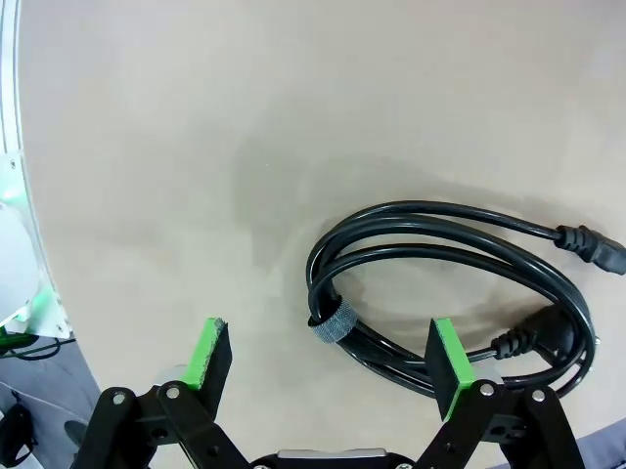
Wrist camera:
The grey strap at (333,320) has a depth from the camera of 0.160 m.
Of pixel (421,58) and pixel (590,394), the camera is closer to pixel (421,58).
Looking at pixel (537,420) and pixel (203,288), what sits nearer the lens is pixel (537,420).
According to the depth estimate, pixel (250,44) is 0.140 m from the camera.
